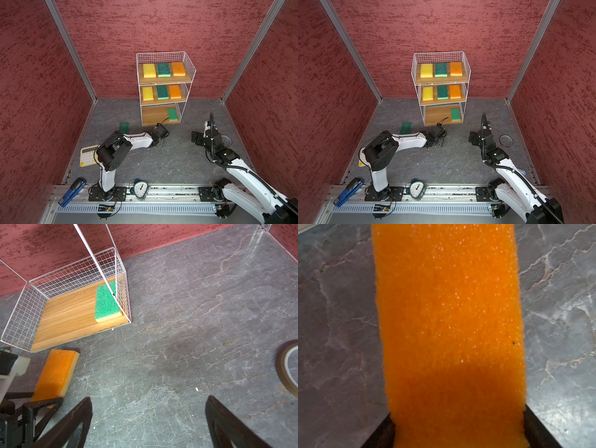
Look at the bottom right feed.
[INFO] fingers to the orange sponge at pixel column 448, row 308 forward along the gripper's pointing direction: 1.7 cm
[INFO] jaw alignment to the orange sponge at pixel column 448, row 308: 0.5 cm left, then 5.1 cm up
